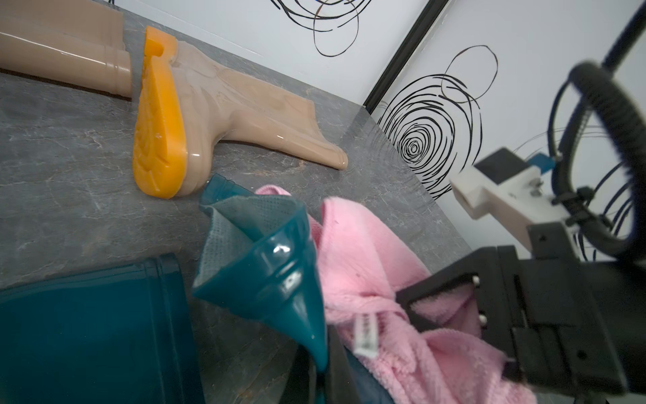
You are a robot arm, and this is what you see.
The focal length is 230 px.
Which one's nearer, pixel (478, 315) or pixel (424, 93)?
pixel (478, 315)
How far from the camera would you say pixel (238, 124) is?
Somewhere near 26.2 cm.
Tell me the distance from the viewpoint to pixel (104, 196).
It's about 18.0 cm away.
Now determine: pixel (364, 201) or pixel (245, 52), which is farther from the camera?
I think pixel (245, 52).
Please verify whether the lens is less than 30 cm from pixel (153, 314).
yes
